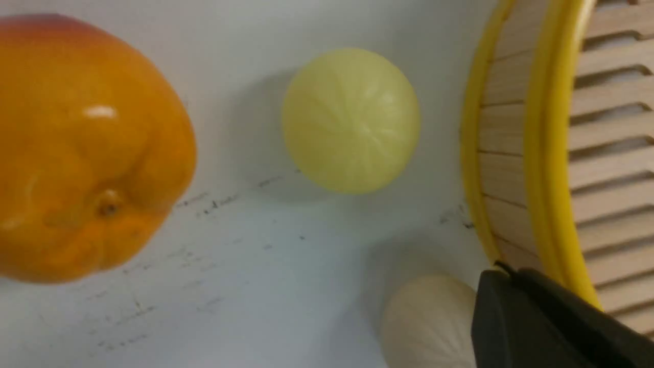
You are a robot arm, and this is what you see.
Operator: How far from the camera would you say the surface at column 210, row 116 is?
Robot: 19.3 centimeters.
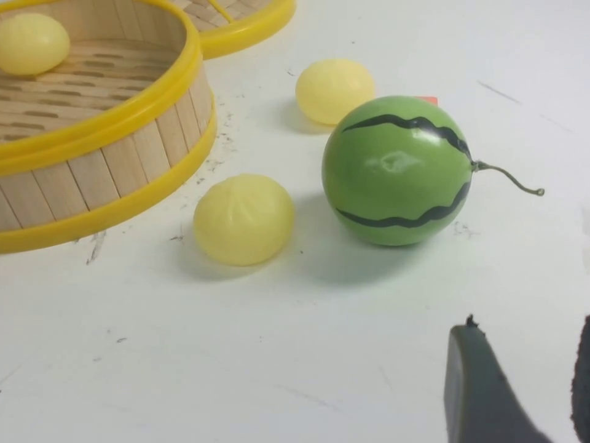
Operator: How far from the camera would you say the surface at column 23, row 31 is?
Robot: 40.9 centimeters.
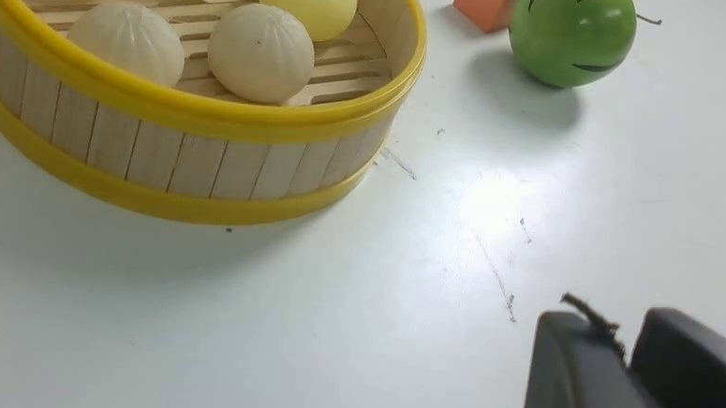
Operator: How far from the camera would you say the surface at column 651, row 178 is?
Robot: 54.6 centimeters.
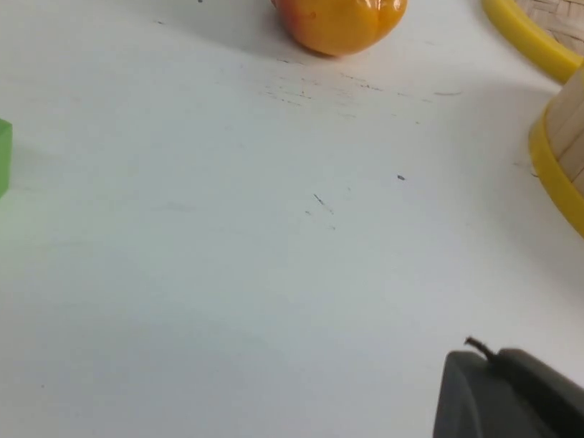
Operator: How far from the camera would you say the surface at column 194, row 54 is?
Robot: 38.1 centimeters.
